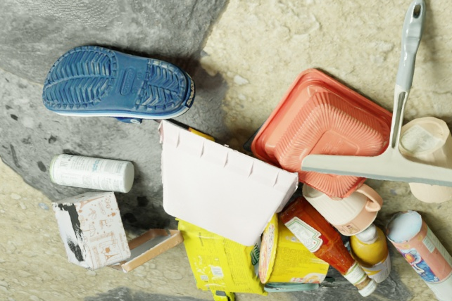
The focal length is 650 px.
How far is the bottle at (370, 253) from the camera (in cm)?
116.8
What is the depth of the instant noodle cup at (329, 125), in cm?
95.2
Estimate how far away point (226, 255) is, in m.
1.263
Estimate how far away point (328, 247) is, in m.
1.085
